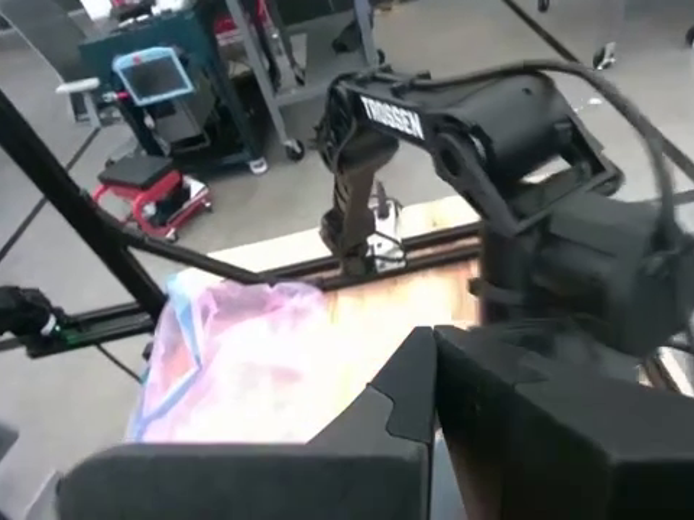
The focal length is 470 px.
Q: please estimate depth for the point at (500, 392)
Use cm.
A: 6.5 cm
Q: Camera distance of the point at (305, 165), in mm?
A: 2694 mm
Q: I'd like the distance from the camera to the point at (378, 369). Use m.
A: 0.703 m
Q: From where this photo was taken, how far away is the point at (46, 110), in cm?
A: 451.4 cm
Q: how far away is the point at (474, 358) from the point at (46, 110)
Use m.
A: 5.409 m
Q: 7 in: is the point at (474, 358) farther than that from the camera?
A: No
